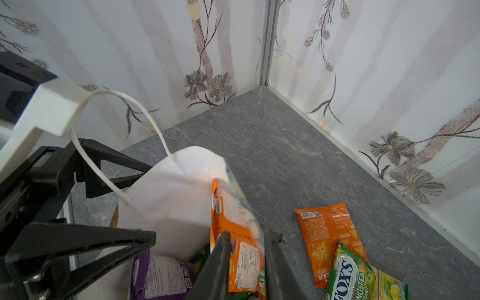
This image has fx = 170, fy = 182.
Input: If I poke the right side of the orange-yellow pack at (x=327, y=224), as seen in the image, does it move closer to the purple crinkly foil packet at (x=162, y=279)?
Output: yes
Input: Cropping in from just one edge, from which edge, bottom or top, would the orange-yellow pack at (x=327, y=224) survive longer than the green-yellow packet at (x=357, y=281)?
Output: bottom
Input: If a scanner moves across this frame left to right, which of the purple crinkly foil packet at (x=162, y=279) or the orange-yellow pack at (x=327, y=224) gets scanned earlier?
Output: the purple crinkly foil packet
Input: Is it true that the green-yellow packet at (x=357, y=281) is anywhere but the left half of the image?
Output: yes
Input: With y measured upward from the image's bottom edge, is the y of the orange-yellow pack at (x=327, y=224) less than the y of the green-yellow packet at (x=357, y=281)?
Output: no
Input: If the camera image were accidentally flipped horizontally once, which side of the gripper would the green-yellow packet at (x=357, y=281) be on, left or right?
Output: left
